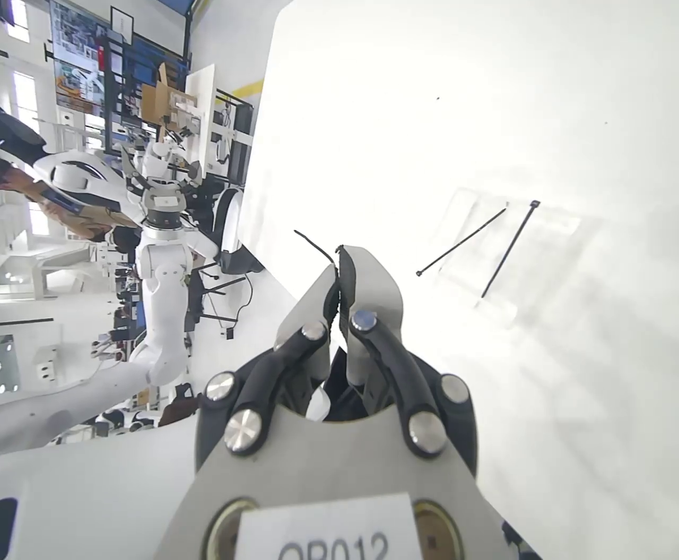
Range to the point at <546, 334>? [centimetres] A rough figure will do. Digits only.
20
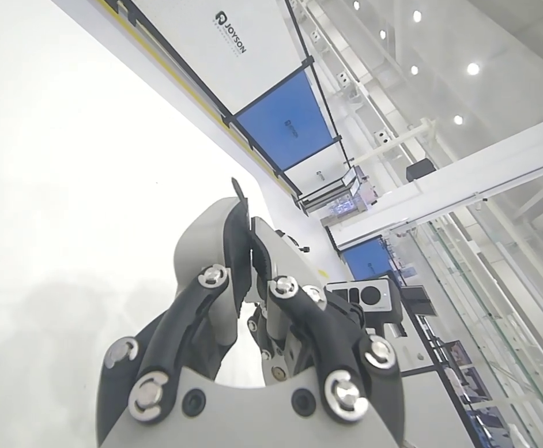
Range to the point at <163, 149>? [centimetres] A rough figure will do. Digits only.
40
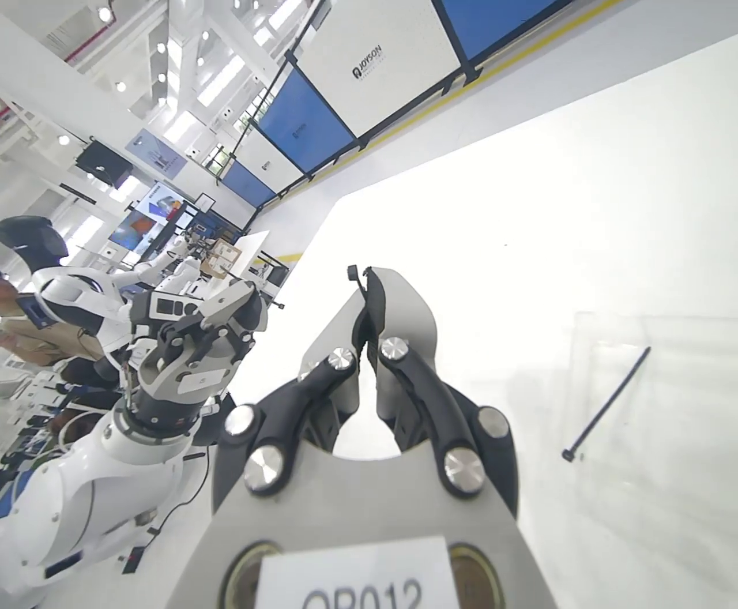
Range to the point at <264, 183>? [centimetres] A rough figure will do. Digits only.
402
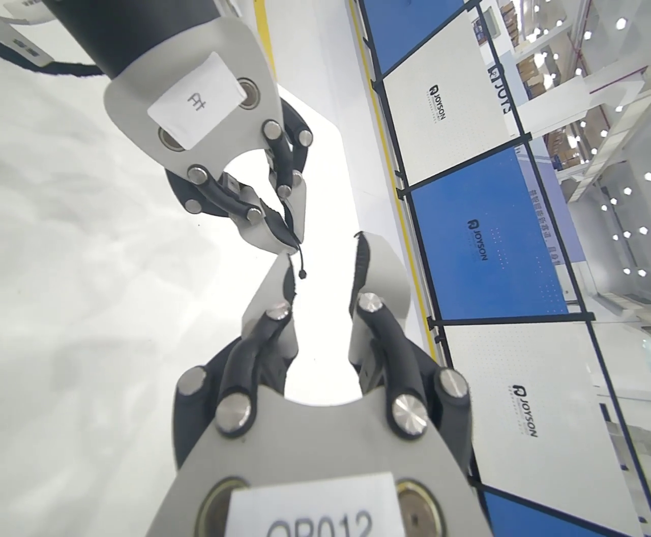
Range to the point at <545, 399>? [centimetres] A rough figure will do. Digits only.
153
